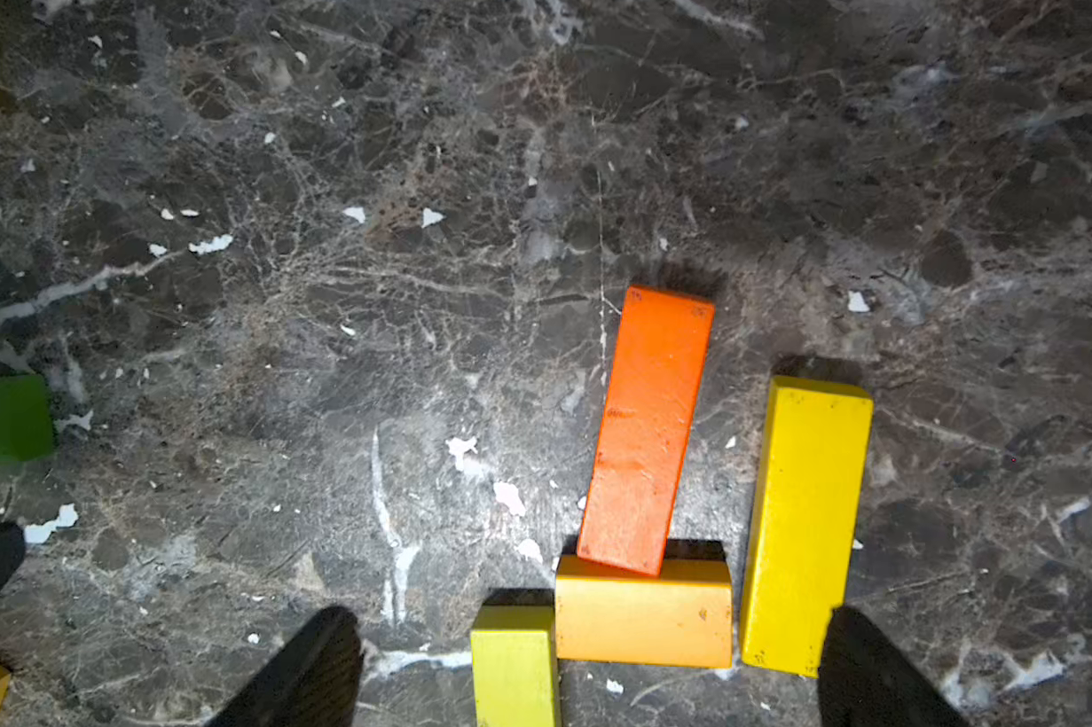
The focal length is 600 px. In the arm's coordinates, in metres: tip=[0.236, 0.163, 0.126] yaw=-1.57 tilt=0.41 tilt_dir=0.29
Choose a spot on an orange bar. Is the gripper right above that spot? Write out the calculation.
Orange bar: at (648, 432)
Going straight down, the gripper lands at: (626, 428)
Error right in the image: about 0.008 m
Error up in the image: about -0.001 m
Image right, in the arm's axes = (cos(yaw), sin(yaw)) = (cos(-1.57), sin(-1.57)) = (0.001, -1.000)
Image up, in the arm's axes = (-sin(yaw), cos(yaw)) = (1.000, 0.001)
Move = error right * image right + error up * image up = 0.008 * (0.001, -1.000) + (-0.001) * (1.000, 0.001) = (-0.001, -0.008) m
New position = tip + move = (0.236, 0.163) + (-0.001, -0.008) = (0.235, 0.155) m
Length of the move = sqrt((-0.001)^2 + (-0.008)^2) = 0.008 m
Lined up (within 0.02 m)? 0.008 < 0.02, so yes
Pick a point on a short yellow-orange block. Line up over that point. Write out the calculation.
Short yellow-orange block: at (644, 620)
Going straight down, the gripper lands at: (626, 428)
Error right in the image: about 0.007 m
Error up in the image: about -0.062 m
Image right, in the arm's axes = (cos(yaw), sin(yaw)) = (cos(-1.57), sin(-1.57)) = (0.001, -1.000)
Image up, in the arm's axes = (-sin(yaw), cos(yaw)) = (1.000, 0.001)
Move = error right * image right + error up * image up = 0.007 * (0.001, -1.000) + (-0.062) * (1.000, 0.001) = (-0.062, -0.007) m
New position = tip + move = (0.236, 0.163) + (-0.062, -0.007) = (0.174, 0.156) m
Length of the move = sqrt((-0.062)^2 + (-0.007)^2) = 0.062 m
Lined up already (within 0.02 m)? 0.062 >= 0.02, so no
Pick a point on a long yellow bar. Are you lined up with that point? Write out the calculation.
Long yellow bar: at (518, 712)
Going straight down, the gripper lands at: (626, 428)
Error right in the image: about -0.037 m
Error up in the image: about -0.098 m
Image right, in the arm's axes = (cos(yaw), sin(yaw)) = (cos(-1.57), sin(-1.57)) = (0.001, -1.000)
Image up, in the arm's axes = (-sin(yaw), cos(yaw)) = (1.000, 0.001)
Move = error right * image right + error up * image up = -0.037 * (0.001, -1.000) + (-0.098) * (1.000, 0.001) = (-0.098, 0.037) m
New position = tip + move = (0.236, 0.163) + (-0.098, 0.037) = (0.138, 0.200) m
Length of the move = sqrt((-0.098)^2 + 0.037^2) = 0.105 m
Lined up (within 0.02 m)? 0.105 >= 0.02, so no
